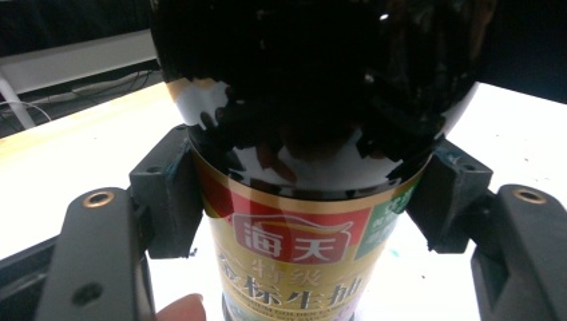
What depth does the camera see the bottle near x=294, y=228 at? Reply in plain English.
The photo places the bottle near x=294, y=228 at a depth of 0.074 meters.
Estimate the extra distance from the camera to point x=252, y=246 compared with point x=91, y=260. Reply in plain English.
The depth offset of point x=252, y=246 relative to point x=91, y=260 is 0.026 meters.
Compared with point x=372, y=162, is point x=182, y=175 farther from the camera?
yes
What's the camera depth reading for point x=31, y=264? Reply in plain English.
Point x=31, y=264 is at a depth of 0.068 meters.
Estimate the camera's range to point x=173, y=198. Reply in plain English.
The camera depth at point x=173, y=198 is 0.079 meters.
